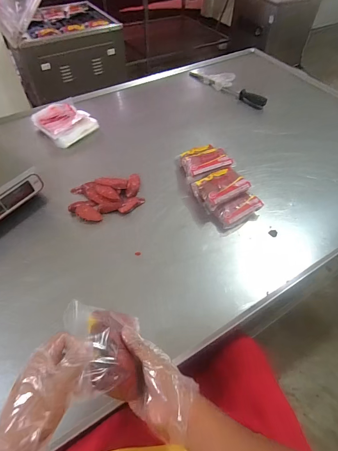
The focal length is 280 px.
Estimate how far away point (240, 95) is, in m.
1.231
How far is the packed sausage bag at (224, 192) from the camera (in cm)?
82.2
